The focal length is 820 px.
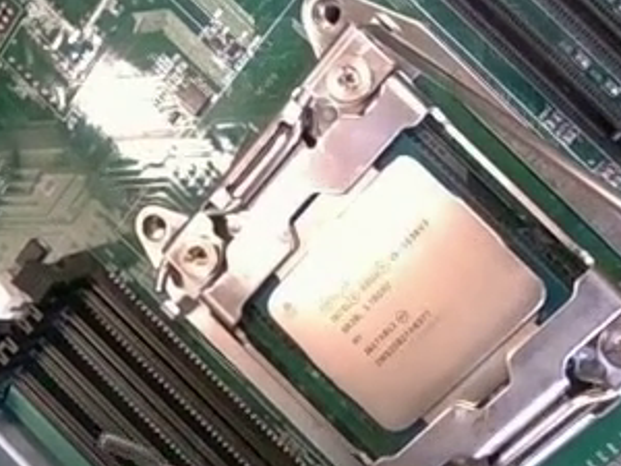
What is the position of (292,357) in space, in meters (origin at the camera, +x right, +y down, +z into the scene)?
(-0.004, 0.026, 0.169)

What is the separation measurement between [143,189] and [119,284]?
23 millimetres

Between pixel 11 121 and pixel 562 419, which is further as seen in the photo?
pixel 11 121

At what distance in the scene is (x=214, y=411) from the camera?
0.583ft

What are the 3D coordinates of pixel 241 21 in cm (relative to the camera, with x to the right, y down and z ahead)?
(-1.4, -4.1, 16.6)

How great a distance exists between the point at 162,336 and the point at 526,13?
98 millimetres

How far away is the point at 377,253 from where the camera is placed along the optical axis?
15.7 centimetres

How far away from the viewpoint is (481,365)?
15.5 centimetres

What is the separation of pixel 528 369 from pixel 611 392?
0.052ft

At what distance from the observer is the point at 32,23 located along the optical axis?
179mm

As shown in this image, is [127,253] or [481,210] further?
[127,253]

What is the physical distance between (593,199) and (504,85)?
0.086ft

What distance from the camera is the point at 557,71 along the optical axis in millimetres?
148

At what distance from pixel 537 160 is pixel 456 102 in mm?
18

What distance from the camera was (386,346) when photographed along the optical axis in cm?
15.9

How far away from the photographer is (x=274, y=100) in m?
0.167

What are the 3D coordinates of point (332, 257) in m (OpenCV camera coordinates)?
(0.004, 0.005, 0.160)

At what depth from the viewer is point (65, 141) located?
181 mm

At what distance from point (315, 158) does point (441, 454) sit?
6.3cm

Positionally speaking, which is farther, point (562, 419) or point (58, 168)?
point (58, 168)

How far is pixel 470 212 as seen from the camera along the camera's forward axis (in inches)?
5.96
